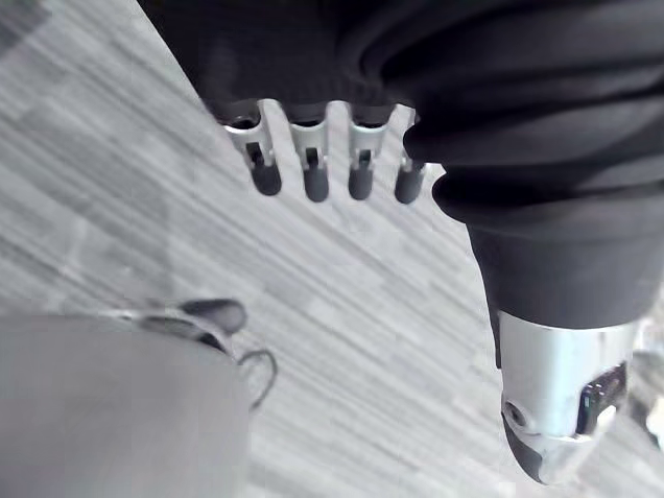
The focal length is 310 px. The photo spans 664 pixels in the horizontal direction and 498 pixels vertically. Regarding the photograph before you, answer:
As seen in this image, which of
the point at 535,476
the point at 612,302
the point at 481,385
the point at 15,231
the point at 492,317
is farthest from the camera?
the point at 481,385

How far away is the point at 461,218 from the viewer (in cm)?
7.0

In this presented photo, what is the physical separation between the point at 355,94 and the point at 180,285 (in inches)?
20.53

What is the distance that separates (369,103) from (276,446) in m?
0.614

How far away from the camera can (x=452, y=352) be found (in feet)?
2.187

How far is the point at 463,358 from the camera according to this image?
674 millimetres

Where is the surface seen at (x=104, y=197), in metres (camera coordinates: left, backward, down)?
(0.359, -0.508, -0.080)

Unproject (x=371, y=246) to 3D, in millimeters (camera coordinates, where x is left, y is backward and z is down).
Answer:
(-79, -632, -3)

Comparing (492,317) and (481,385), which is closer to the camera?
(492,317)

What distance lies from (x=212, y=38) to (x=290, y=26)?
18mm

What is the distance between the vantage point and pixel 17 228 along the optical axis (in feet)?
1.548

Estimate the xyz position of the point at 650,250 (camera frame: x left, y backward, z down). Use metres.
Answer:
(-0.072, -0.068, 0.000)

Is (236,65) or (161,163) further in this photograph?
(161,163)

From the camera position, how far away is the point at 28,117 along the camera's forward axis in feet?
1.595

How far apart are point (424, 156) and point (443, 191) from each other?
0.45 inches

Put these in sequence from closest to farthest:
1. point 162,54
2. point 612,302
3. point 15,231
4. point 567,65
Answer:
point 567,65
point 612,302
point 15,231
point 162,54

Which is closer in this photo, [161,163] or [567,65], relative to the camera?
[567,65]

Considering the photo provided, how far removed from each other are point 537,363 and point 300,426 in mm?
563

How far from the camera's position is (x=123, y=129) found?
523mm

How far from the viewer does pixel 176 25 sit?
7.2 cm

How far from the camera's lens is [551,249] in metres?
0.062

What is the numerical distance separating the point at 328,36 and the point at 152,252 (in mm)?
538

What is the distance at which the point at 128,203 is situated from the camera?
20.35 inches
